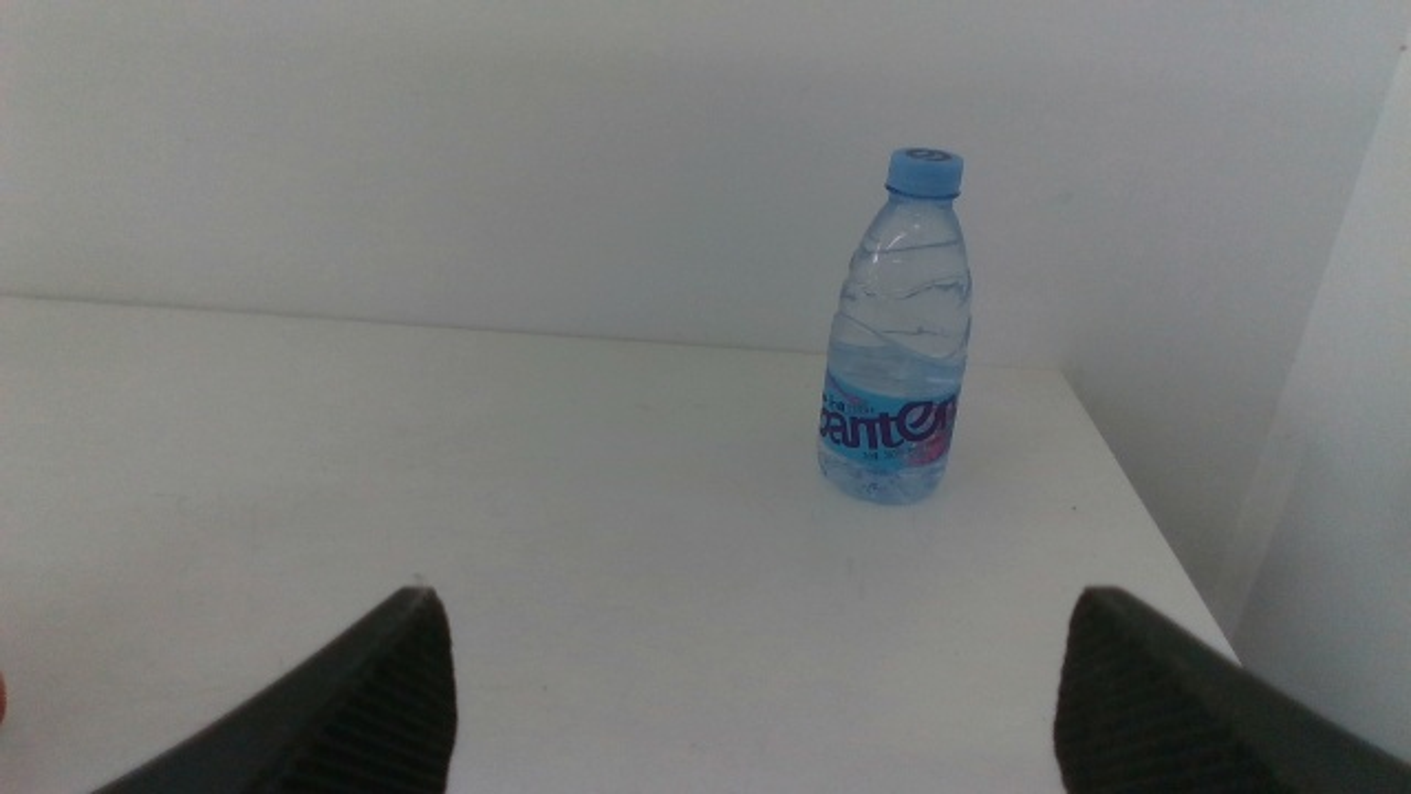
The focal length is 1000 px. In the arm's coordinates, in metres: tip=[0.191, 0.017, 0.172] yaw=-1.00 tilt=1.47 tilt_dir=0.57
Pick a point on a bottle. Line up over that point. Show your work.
Bottle: at (898, 338)
Spot straight below the gripper: below the picture
Error right in the picture ~ 0.085 m
Error up in the picture ~ 0.321 m
Picture right, in the arm's axes = (cos(yaw), sin(yaw)) = (cos(-1.00), sin(-1.00)) = (0.540, -0.841)
Picture up, in the arm's axes = (-sin(yaw), cos(yaw)) = (0.841, 0.540)
Move = error right * picture right + error up * picture up = 0.085 * (0.540, -0.841) + 0.321 * (0.841, 0.540) = (0.316, 0.102) m
Goal = tip + move = (0.191, 0.017) + (0.316, 0.102) = (0.507, 0.119) m
Distance to move = sqrt(0.316**2 + 0.102**2) = 0.332 m
Lined up before the move (within 0.02 m)? 0.332 >= 0.02, so no
